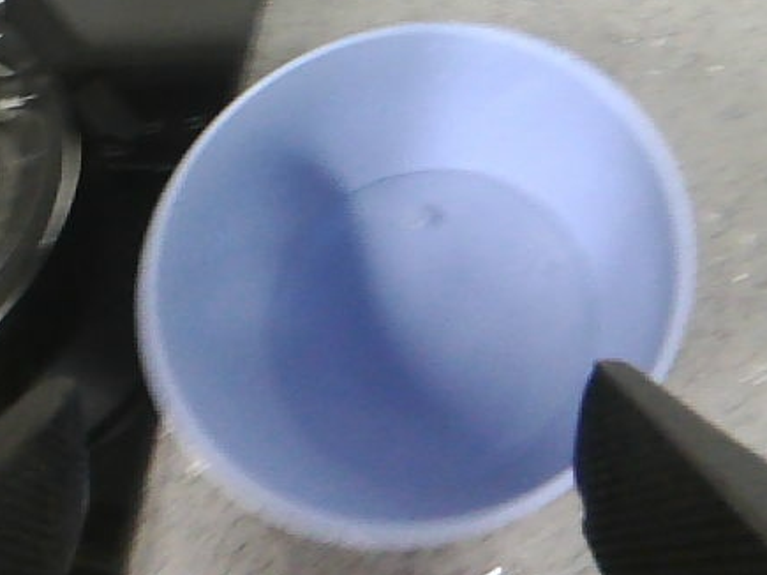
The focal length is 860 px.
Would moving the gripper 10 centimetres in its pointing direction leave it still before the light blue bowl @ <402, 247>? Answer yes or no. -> Yes
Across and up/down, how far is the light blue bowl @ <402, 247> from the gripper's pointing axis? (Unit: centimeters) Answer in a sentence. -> Move the gripper 2.5 centimetres to the right and 5.0 centimetres down.
